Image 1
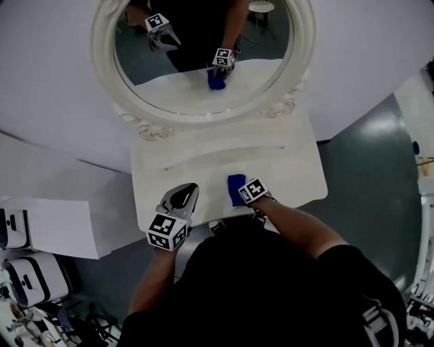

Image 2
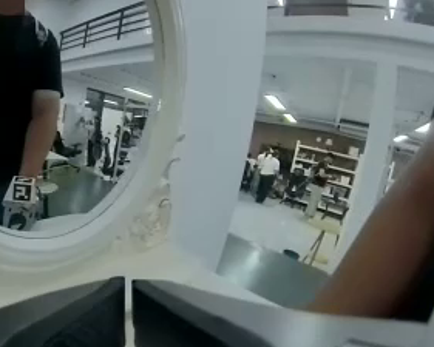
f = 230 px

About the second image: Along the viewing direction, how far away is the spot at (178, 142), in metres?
roughly 0.58 m
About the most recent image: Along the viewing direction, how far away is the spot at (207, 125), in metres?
roughly 0.73 m
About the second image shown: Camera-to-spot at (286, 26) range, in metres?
roughly 2.72 m
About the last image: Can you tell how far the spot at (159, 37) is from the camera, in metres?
roughly 0.47 m
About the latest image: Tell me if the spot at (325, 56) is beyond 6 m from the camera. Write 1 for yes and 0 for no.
0
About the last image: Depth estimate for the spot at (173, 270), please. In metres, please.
roughly 0.56 m
